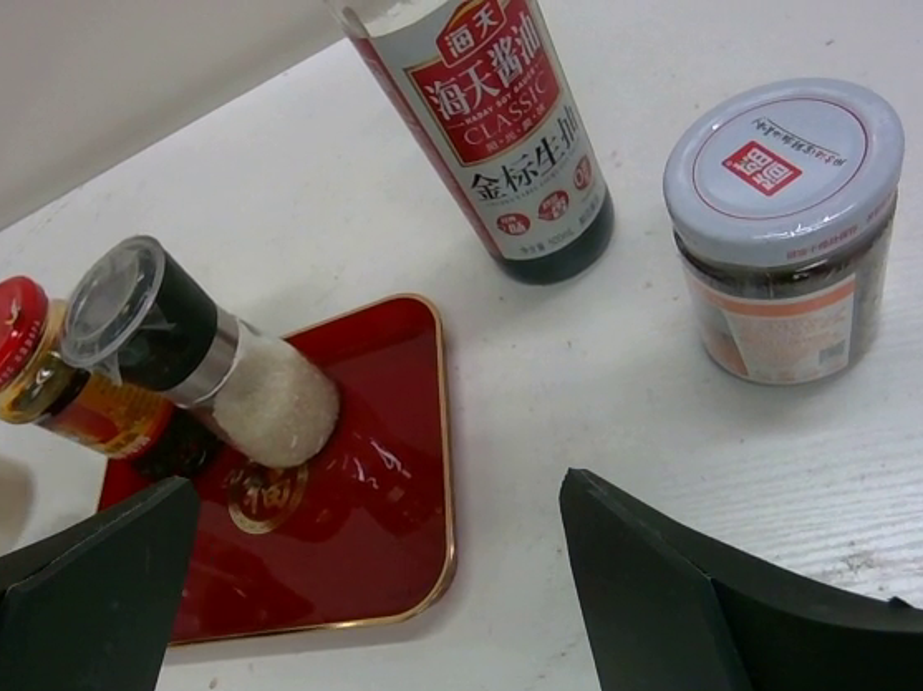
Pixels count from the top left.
### How far to go forward till I'm level with the grey-topped shaker at (199,355) (centimetres)?
11.6 cm

### How far to go forward till I'm level with the tray at (381,499) (centimetres)?
8.9 cm

### How far to go forward till I'm level with the pale-lidded jar at (781,232) (centimetres)?
6.9 cm

### How far to go forward till I'm level with the tall black-capped red-labelled bottle at (504,135) (centimetres)?
15.5 cm

### Is the pale-lidded jar at (781,232) left or right of the gripper, and by how much (centimetres)?
right by 11.1 cm

